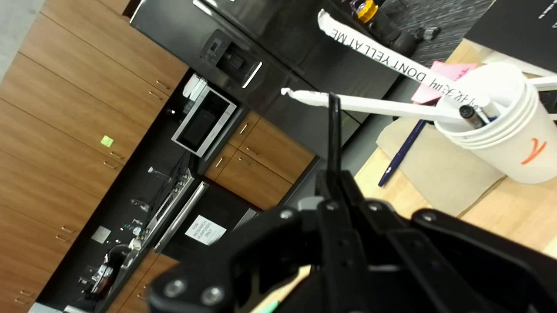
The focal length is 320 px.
### How far does the camera sit from the black utensil near 401,153?
[A] 2.58 meters
[B] 0.87 meters
[C] 1.50 meters
[D] 0.51 meters
D

### What's the camera's distance to the surface at 58,211?
[A] 4.78 meters
[B] 2.73 meters
B

### How far from the camera would you say the surface at 109,290 is?
[A] 3.16 meters
[B] 5.27 meters
A

### Tell me how far it is between the surface at 109,290 and the black utensil near 401,153.
[A] 16.44 meters
[B] 7.60 meters
[C] 35.56 meters
[D] 3.51 meters
D

### For this image, determine the depth of the surface at 97,104.
[A] 4.27 meters
[B] 2.51 meters
B

